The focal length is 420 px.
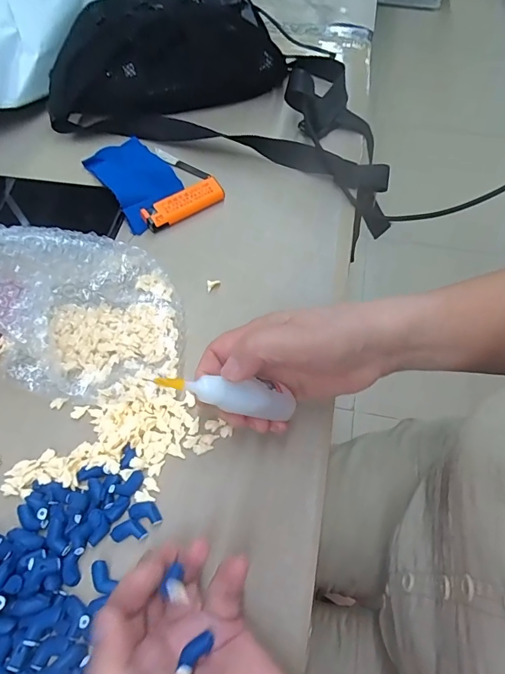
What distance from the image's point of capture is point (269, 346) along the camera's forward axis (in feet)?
0.769

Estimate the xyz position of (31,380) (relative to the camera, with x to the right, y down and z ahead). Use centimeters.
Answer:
(-16.5, 3.2, 31.4)

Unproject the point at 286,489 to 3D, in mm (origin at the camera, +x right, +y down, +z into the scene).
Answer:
(23, 106, 291)

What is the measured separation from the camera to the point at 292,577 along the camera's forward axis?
0.870ft

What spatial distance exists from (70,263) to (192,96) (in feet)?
0.971

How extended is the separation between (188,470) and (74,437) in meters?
0.088

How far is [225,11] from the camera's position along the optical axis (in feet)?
1.391

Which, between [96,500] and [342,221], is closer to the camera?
[96,500]

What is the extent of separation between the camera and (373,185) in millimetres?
427

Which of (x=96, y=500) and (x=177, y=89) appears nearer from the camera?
(x=96, y=500)

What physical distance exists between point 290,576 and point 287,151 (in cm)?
37.8

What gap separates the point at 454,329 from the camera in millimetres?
277

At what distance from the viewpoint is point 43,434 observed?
11.83 inches

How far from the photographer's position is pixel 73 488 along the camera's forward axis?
274mm

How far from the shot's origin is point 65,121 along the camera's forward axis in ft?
1.511

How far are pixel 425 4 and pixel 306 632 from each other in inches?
112.16

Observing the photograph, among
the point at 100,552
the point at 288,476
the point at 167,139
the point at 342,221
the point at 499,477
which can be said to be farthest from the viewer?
the point at 167,139

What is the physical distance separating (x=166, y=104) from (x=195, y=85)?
40 mm

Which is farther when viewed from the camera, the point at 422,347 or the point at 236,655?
the point at 422,347

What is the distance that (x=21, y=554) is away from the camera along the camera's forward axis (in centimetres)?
25.3

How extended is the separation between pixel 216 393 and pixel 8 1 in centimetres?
51.2

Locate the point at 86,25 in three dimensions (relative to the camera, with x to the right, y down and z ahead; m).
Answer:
(-0.178, -0.333, 0.447)

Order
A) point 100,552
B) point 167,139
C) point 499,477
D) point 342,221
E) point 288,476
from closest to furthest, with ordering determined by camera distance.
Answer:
point 499,477, point 100,552, point 288,476, point 342,221, point 167,139
